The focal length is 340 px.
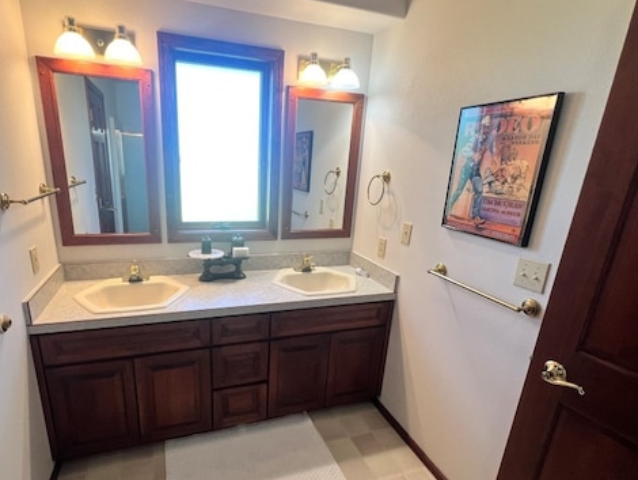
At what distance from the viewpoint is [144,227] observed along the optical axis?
1.98 meters

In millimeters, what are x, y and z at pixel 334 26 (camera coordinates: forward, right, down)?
(2150, 71, -1241)

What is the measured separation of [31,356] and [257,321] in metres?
1.04

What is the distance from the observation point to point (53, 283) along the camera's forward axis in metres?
1.65

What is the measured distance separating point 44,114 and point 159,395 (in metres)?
1.54

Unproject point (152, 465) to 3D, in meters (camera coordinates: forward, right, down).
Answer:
(1.65, -0.88, 1.19)

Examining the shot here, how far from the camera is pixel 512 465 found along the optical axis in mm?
1271

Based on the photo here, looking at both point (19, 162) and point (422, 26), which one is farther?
point (422, 26)

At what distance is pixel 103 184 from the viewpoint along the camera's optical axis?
6.15 feet

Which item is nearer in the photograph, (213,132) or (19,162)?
(19,162)

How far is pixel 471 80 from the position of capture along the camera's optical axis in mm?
1606

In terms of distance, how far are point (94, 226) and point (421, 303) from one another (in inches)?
74.2

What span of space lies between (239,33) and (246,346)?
1.73 metres

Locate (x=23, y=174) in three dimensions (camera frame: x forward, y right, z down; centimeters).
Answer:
(142, -131, -29)

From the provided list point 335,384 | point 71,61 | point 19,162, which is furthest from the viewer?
point 335,384

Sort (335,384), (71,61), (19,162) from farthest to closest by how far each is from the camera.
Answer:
(335,384) → (71,61) → (19,162)

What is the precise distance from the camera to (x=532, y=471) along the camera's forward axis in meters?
1.21

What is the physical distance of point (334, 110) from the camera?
2.33 m

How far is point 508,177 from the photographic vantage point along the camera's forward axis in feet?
4.69

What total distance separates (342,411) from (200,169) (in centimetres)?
179

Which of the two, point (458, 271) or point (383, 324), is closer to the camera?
point (458, 271)

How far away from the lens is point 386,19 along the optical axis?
79.5 inches

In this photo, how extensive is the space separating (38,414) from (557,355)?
6.81 ft
